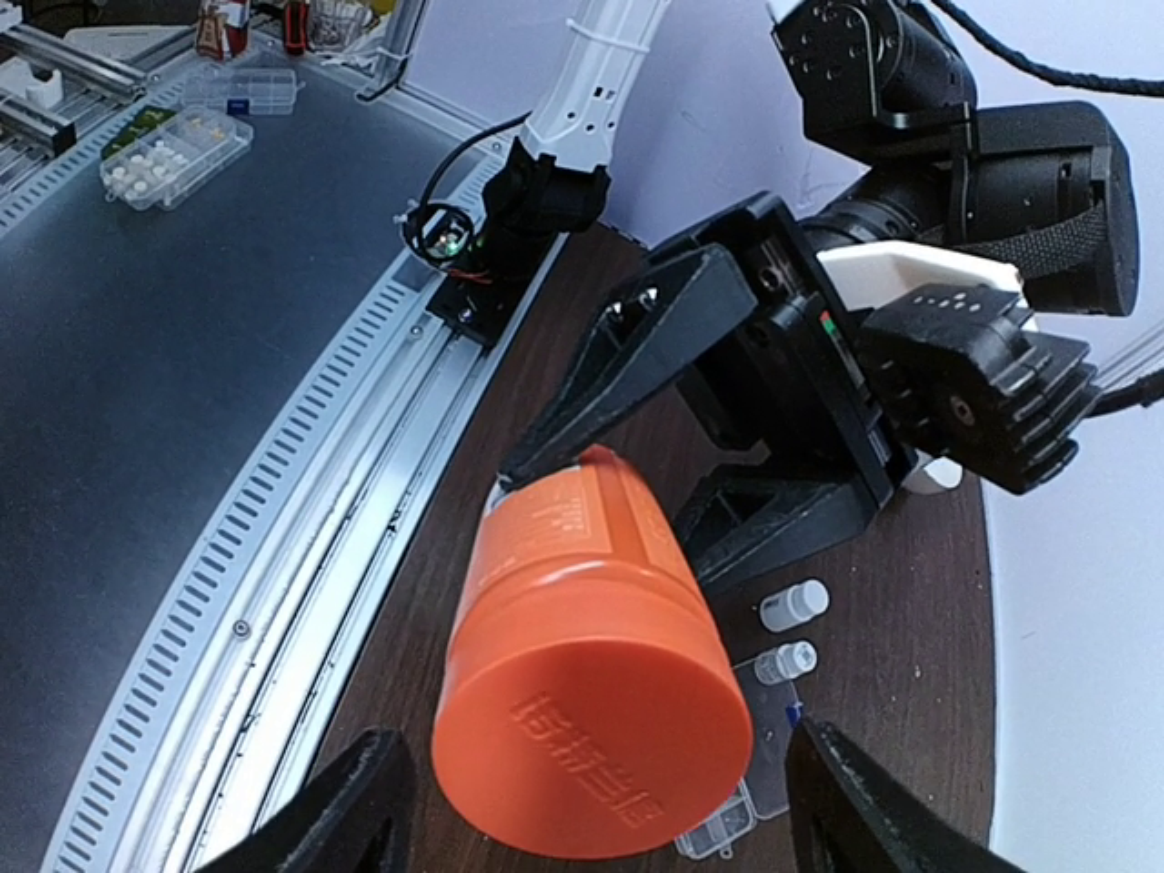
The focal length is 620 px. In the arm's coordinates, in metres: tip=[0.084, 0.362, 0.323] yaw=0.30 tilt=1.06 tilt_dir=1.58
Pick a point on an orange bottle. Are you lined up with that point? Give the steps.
Orange bottle: at (592, 732)
Where the gripper would land if lowered straight down: (601, 761)
Gap right in the image ≈ -0.006 m
Gap up in the image ≈ 0.004 m
Image right, in the arm's axes = (cos(yaw), sin(yaw)) = (cos(0.30), sin(0.30)) = (0.955, 0.296)
Image up, in the arm's axes = (-sin(yaw), cos(yaw)) = (-0.296, 0.955)
Move = gap right × image right + gap up × image up = -0.006 × (0.955, 0.296) + 0.004 × (-0.296, 0.955) = (-0.007, 0.002) m
Target = tip + move = (0.084, 0.362) + (-0.007, 0.002) = (0.077, 0.364) m
Distance to move = √((-0.007)² + 0.002²) = 0.007 m
Lined up (within 0.02 m)? 0.007 < 0.02, so yes
